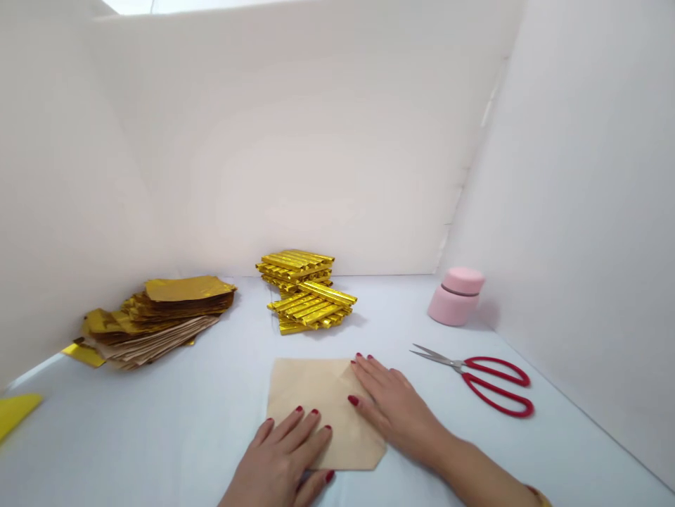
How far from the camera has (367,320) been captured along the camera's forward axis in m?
0.521

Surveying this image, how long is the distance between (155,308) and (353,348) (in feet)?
1.371

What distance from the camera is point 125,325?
1.214 feet

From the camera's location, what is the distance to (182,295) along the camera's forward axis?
0.445 meters

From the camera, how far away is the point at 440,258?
2.482 feet

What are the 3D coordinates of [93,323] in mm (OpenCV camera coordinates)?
(-455, 173, 346)

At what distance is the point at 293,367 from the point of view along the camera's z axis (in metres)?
0.355

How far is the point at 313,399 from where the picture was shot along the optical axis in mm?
319

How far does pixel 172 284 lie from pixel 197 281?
0.184 ft

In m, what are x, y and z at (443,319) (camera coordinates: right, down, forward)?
(0.228, 0.192, 0.521)

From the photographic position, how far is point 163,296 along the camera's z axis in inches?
16.61

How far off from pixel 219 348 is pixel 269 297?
20.2 cm

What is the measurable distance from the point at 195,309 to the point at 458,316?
57.2 centimetres

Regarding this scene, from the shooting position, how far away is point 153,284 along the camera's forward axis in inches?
18.65

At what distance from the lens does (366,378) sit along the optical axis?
33.5 centimetres

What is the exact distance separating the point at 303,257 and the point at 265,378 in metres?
0.345

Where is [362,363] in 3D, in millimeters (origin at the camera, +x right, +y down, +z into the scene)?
(39, 238, 364)

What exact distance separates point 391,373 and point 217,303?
39.9 centimetres
